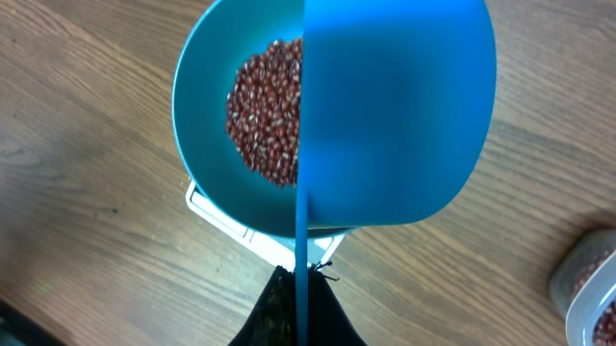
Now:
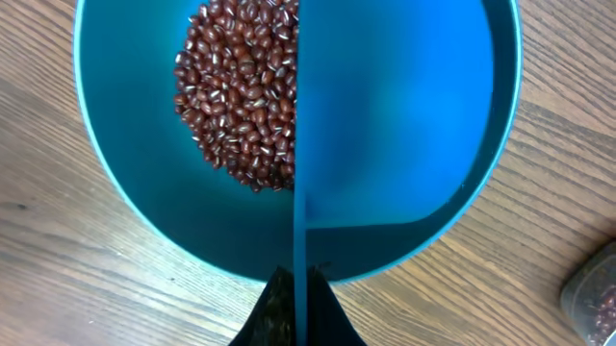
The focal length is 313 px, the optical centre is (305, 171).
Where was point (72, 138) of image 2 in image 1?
[154, 159]
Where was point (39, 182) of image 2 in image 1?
[128, 191]
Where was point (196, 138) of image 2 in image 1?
[239, 149]
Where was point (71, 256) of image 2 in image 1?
[144, 250]
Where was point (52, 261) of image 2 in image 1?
[131, 254]
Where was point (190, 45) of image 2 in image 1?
[236, 87]
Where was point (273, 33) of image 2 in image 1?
[289, 76]
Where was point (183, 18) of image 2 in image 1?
[233, 69]
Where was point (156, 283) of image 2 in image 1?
[205, 273]
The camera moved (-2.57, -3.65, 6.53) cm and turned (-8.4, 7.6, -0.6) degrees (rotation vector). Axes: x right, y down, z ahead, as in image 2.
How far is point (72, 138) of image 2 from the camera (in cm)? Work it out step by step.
Match in image 1: (154, 159)
Lens distortion: small
Corrected for the turn = (154, 159) rotated by (8.4, -7.6, 0.6) degrees = (96, 108)
Disparity in y = 108 - 138 = -30 px
Pixels from centre = 108 - 171 = -63 px
Depth = (focal length * move down - pixels from centre * move ahead) / disparity = (313 * (-3.65) - (-63) * 6.53) / (-30) = (-1142.45 - (-411.39)) / (-30) = -731.06 / (-30) = 24.4 cm
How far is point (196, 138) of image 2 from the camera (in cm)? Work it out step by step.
Match in image 1: (239, 149)
Lens distortion: small
Corrected for the turn = (239, 149) rotated by (8.4, -7.6, 0.6) degrees = (193, 99)
Disparity in y = 99 - 138 = -39 px
Pixels from centre = 99 - 171 = -72 px
Depth = (focal length * move down - pixels from centre * move ahead) / disparity = (313 * (-3.65) - (-72) * 6.53) / (-39) = (-1142.45 - (-470.16)) / (-39) = -672.29 / (-39) = 17.2 cm
